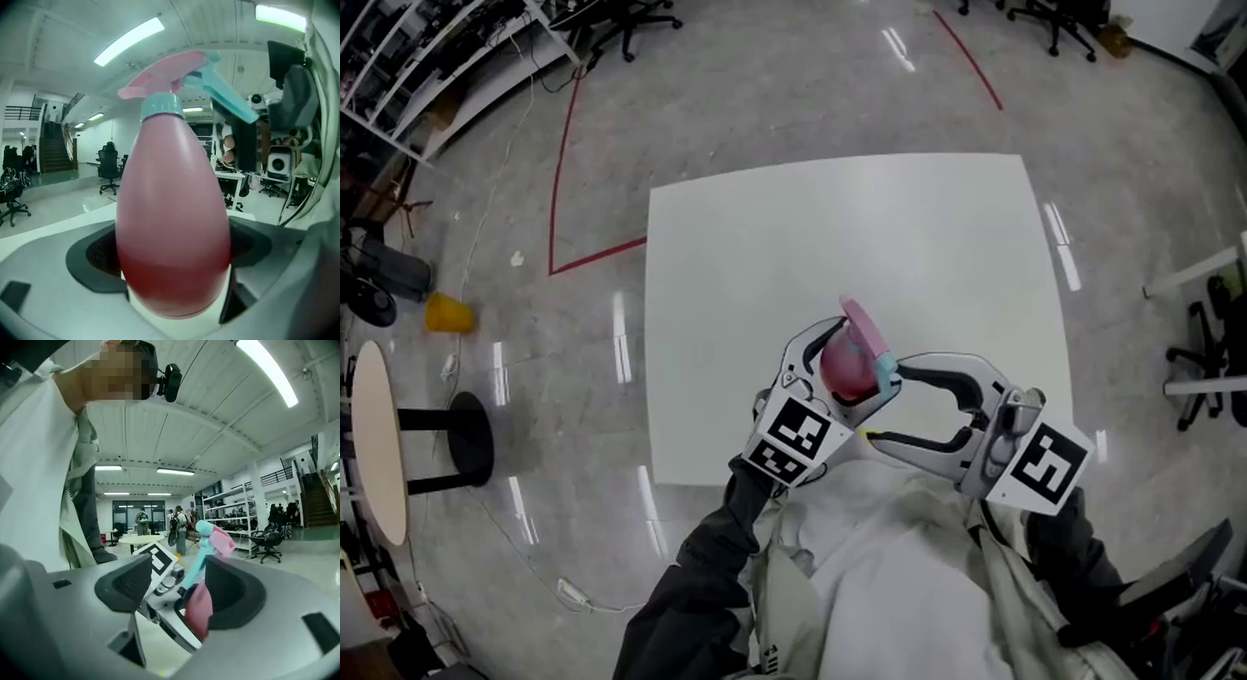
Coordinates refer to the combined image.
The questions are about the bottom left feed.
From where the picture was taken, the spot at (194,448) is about 236 cm away.
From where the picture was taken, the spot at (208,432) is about 176 cm away.
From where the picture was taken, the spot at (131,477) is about 390 cm away.
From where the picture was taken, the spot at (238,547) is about 235 cm away.
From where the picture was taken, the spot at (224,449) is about 231 cm away.
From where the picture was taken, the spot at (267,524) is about 200 cm away.
